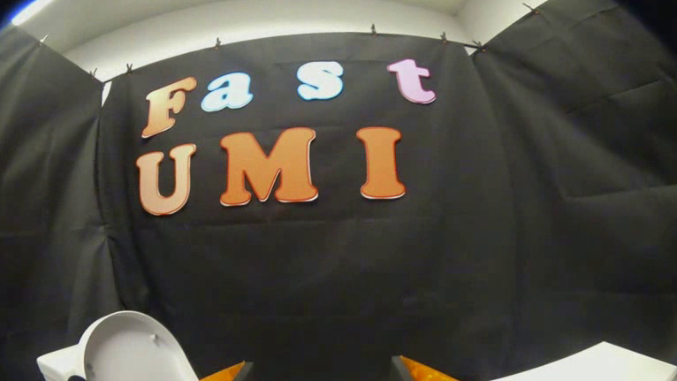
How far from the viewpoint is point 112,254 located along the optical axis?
1126mm

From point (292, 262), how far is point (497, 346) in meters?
1.041

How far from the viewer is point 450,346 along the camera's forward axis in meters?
1.004

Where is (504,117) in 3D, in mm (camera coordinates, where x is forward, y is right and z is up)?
(1273, 833, 478)

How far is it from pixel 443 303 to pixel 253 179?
100.0 centimetres

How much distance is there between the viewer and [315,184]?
1.192 metres

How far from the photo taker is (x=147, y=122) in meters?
1.337

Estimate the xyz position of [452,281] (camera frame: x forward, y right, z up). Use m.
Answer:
(1.081, 0.479, -0.412)

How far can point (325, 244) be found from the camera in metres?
1.130

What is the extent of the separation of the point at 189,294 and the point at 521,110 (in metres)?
1.889

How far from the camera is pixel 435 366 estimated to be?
3.222 feet

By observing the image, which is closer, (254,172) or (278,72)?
(254,172)

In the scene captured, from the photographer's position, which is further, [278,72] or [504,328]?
[278,72]

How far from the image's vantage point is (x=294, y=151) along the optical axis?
1.224 metres

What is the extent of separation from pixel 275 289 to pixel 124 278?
83.6cm

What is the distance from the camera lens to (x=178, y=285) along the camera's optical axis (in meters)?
1.118

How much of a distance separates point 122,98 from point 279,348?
1.916 meters

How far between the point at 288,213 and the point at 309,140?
0.374 meters

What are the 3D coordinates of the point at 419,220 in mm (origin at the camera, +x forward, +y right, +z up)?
(1150, 332, -132)

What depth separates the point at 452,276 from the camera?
1.086 meters

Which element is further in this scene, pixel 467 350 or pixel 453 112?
pixel 453 112
